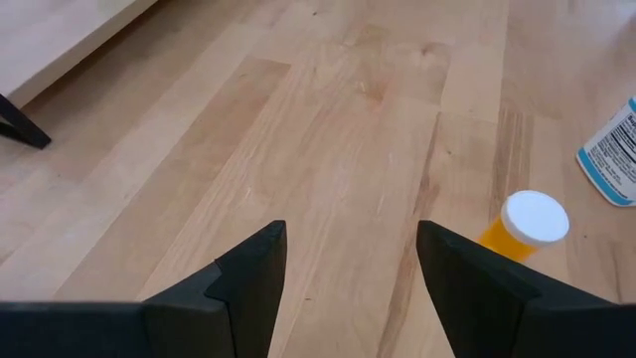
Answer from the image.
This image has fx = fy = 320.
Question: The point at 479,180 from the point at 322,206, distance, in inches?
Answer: Approximately 4.4 inches

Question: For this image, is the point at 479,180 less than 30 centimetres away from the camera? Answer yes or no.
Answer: Yes

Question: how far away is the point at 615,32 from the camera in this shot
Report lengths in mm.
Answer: Approximately 320 millimetres

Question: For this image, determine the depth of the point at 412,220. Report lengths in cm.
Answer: Approximately 21.0 centimetres

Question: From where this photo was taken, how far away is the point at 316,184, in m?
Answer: Approximately 0.228 metres

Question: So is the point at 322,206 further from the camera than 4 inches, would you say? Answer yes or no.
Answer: Yes

